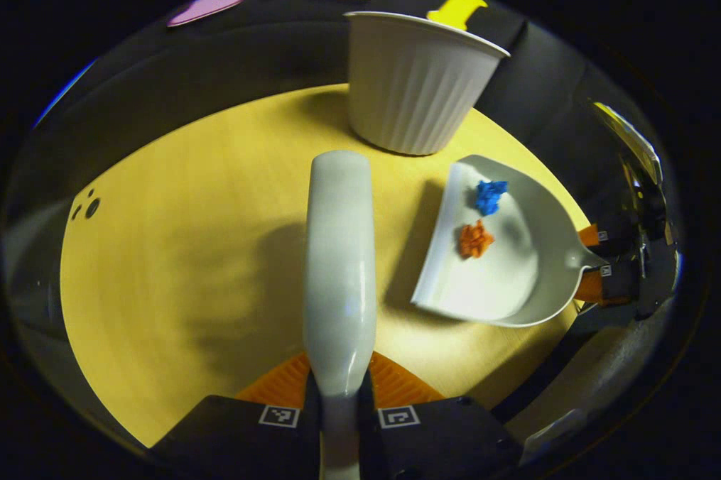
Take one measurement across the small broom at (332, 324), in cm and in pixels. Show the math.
Actual size: about 3.3 cm
Edge pixels: (303, 324), (376, 324)
Apparent size = 376 - 303 = 73 px
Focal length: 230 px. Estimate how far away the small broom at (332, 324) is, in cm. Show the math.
Depth = focal length * actual size / apparent size = 230 * 3.3 / 73 = 10.4 cm
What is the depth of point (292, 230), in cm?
23.6
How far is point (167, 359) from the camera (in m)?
0.175
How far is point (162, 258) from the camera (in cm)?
21.6
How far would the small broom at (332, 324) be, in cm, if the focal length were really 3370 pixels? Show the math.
Depth = focal length * actual size / apparent size = 3370 * 3.3 / 73 = 152.3 cm
